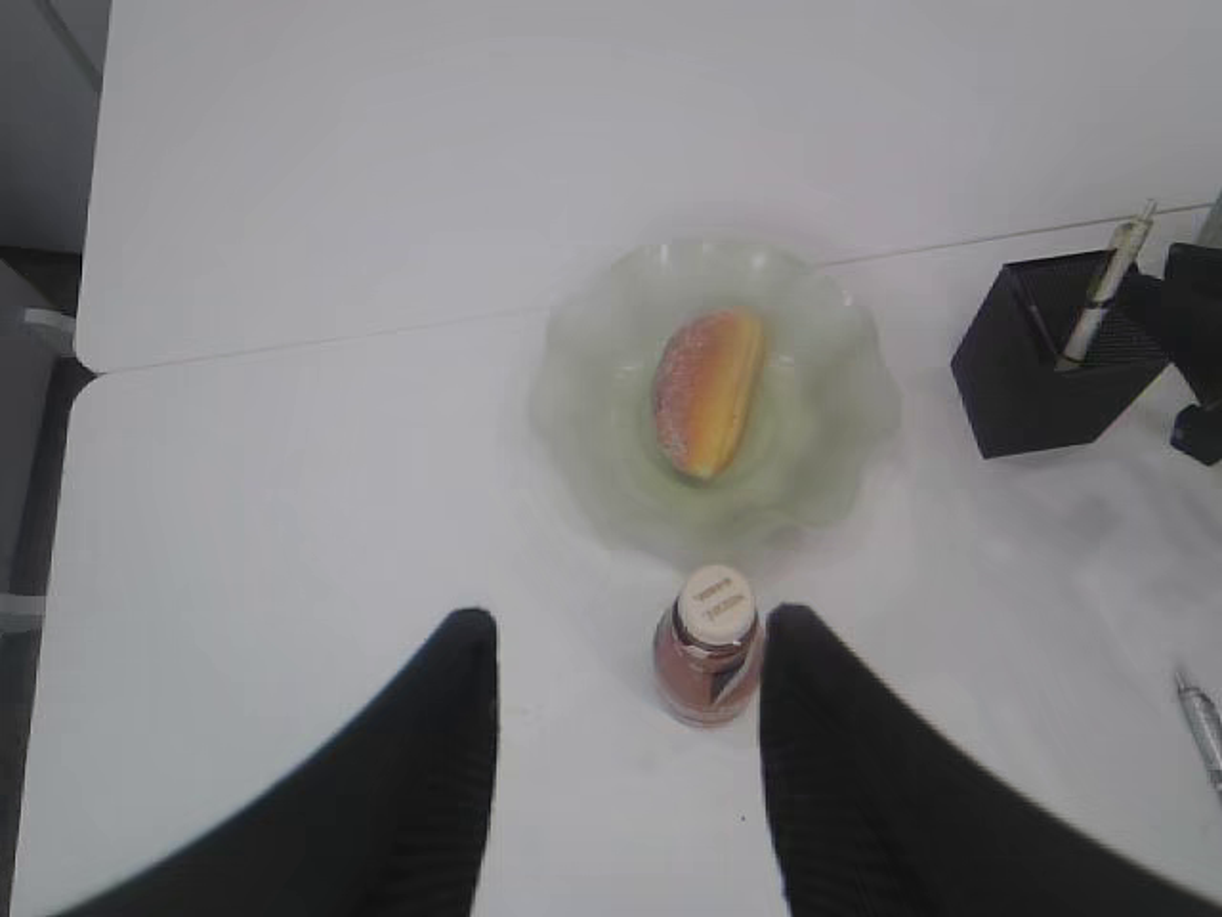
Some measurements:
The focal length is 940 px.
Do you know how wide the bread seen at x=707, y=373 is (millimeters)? 57 mm.
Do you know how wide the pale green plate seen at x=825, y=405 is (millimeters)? 210 mm.
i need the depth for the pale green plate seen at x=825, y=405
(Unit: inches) 23.3 in.
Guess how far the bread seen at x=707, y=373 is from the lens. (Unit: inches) 21.9 in.
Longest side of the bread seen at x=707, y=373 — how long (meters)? 0.106 m.
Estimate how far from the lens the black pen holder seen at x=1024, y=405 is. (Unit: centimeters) 52.5 cm.
